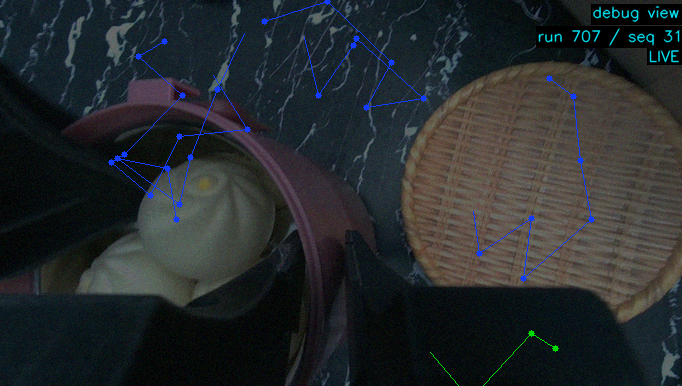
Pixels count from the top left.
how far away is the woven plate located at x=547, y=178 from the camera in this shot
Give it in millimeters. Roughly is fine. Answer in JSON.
{"result_mm": 236}
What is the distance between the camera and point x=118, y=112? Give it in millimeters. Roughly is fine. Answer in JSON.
{"result_mm": 136}
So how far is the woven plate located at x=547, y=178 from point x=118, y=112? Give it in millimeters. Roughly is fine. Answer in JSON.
{"result_mm": 250}
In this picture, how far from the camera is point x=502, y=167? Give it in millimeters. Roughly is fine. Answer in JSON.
{"result_mm": 242}
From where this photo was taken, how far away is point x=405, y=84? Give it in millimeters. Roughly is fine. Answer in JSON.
{"result_mm": 271}
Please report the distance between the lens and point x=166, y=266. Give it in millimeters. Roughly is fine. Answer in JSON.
{"result_mm": 149}
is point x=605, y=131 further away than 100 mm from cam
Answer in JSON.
{"result": true}
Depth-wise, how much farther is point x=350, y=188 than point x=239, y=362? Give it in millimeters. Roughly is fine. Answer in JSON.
{"result_mm": 195}
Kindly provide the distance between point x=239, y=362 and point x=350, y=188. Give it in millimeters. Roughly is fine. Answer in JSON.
{"result_mm": 199}
